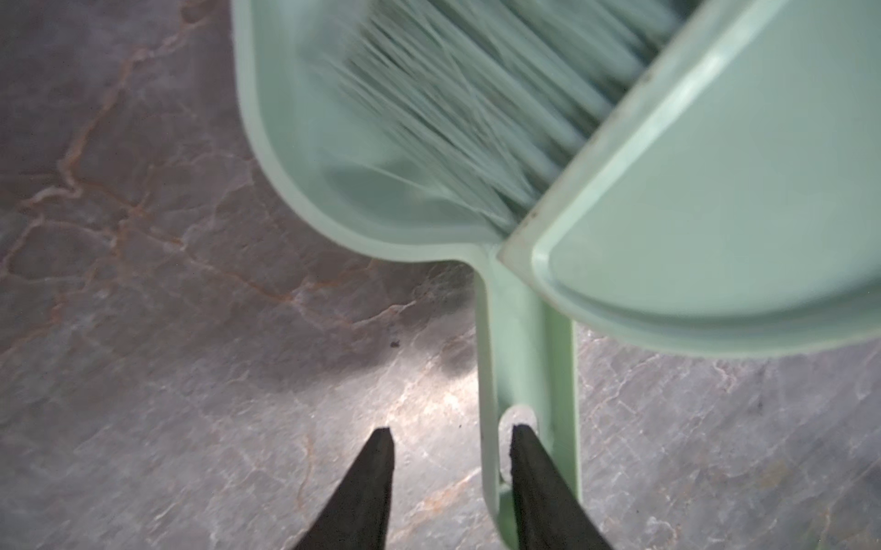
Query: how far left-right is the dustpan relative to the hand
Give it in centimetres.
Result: 4.5 cm right
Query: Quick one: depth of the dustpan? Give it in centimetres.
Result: 5.4 cm
